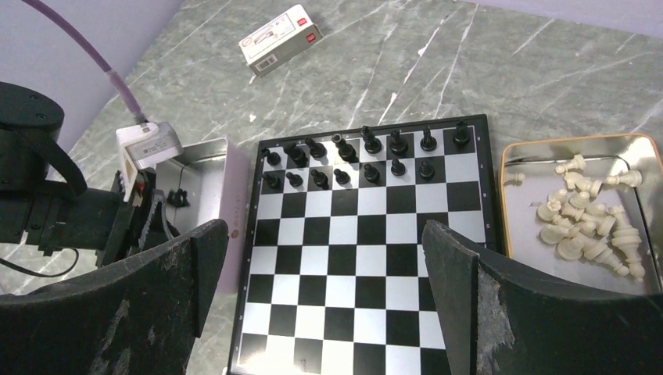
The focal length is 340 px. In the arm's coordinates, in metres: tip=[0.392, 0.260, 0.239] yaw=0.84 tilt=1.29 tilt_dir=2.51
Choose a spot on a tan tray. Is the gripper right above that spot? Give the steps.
Tan tray: at (618, 152)
Spot straight below the gripper: (398, 285)
Error right in the picture: about 0.214 m
Error up in the picture: about 0.112 m
Picture right, in the arm's axes = (cos(yaw), sin(yaw)) = (cos(0.84), sin(0.84)) = (0.667, 0.745)
Picture up, in the arm's axes = (-sin(yaw), cos(yaw)) = (-0.745, 0.667)
Move = error right * picture right + error up * picture up = 0.214 * (0.667, 0.745) + 0.112 * (-0.745, 0.667) = (0.059, 0.234) m
New position = tip + move = (0.392, 0.260) + (0.059, 0.234) = (0.451, 0.494) m
Length of the move = sqrt(0.059^2 + 0.234^2) = 0.241 m
Lined up (within 0.02 m)? 0.241 >= 0.02, so no
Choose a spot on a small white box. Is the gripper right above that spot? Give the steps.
Small white box: at (291, 33)
Spot straight below the gripper: (398, 285)
Error right in the picture: about -0.125 m
Error up in the picture: about 0.348 m
Picture right, in the arm's axes = (cos(yaw), sin(yaw)) = (cos(0.84), sin(0.84)) = (0.667, 0.745)
Picture up, in the arm's axes = (-sin(yaw), cos(yaw)) = (-0.745, 0.667)
Move = error right * picture right + error up * picture up = -0.125 * (0.667, 0.745) + 0.348 * (-0.745, 0.667) = (-0.343, 0.139) m
New position = tip + move = (0.392, 0.260) + (-0.343, 0.139) = (0.049, 0.399) m
Length of the move = sqrt((-0.343)^2 + 0.139^2) = 0.370 m
Lined up (within 0.02 m)? 0.370 >= 0.02, so no
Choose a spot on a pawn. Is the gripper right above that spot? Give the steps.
Pawn: at (576, 164)
Spot straight below the gripper: (398, 285)
Error right in the picture: about 0.179 m
Error up in the picture: about 0.106 m
Picture right, in the arm's axes = (cos(yaw), sin(yaw)) = (cos(0.84), sin(0.84)) = (0.667, 0.745)
Picture up, in the arm's axes = (-sin(yaw), cos(yaw)) = (-0.745, 0.667)
Move = error right * picture right + error up * picture up = 0.179 * (0.667, 0.745) + 0.106 * (-0.745, 0.667) = (0.040, 0.204) m
New position = tip + move = (0.392, 0.260) + (0.040, 0.204) = (0.432, 0.464) m
Length of the move = sqrt(0.040^2 + 0.204^2) = 0.208 m
Lined up (within 0.02 m)? 0.208 >= 0.02, so no
